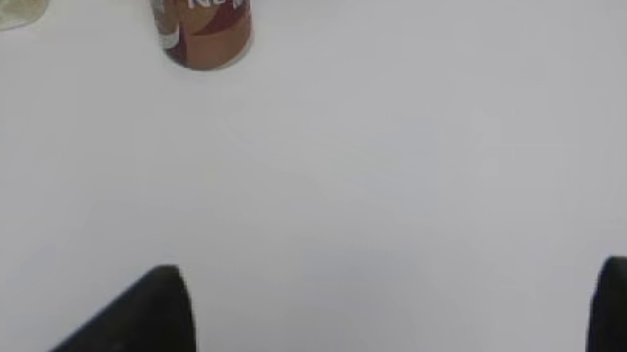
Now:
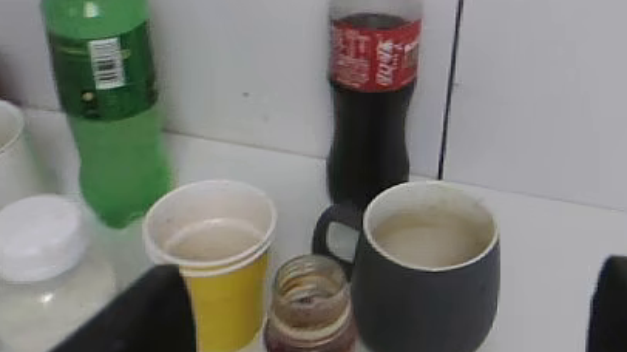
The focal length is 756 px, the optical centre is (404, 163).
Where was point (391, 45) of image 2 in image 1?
out of view
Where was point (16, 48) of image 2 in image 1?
out of view
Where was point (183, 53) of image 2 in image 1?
out of view
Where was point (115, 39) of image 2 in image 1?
out of view
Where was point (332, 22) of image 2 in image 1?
out of view
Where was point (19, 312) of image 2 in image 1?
out of view
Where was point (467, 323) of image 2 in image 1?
out of view
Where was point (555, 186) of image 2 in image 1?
out of view
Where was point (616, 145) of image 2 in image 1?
out of view
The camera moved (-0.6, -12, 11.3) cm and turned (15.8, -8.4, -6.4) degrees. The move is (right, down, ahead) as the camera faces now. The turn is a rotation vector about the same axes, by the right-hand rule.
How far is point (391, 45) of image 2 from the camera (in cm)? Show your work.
Same point in image 1: out of view, so can't triangulate
Depth by eye: about 47.6 cm
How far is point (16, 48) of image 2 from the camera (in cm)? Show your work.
Same point in image 1: out of view, so can't triangulate
Depth by eye: about 61.2 cm
